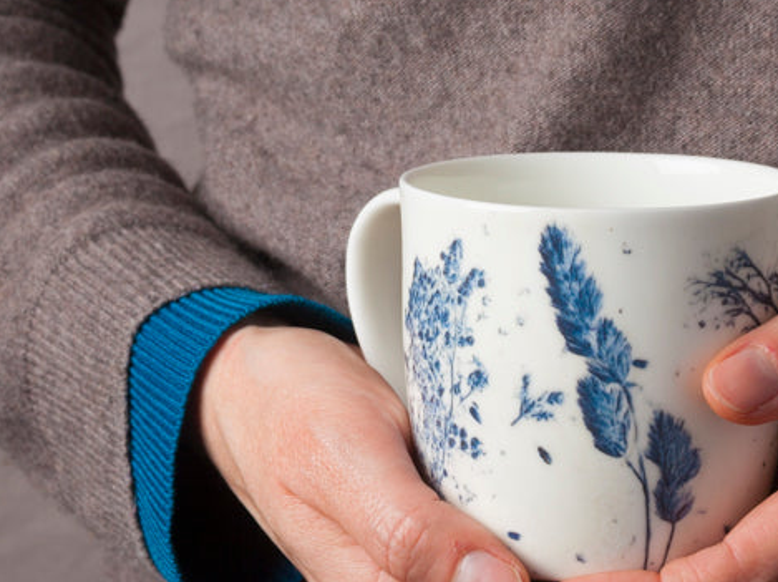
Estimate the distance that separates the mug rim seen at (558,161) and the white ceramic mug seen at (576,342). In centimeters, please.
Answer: 7.8cm
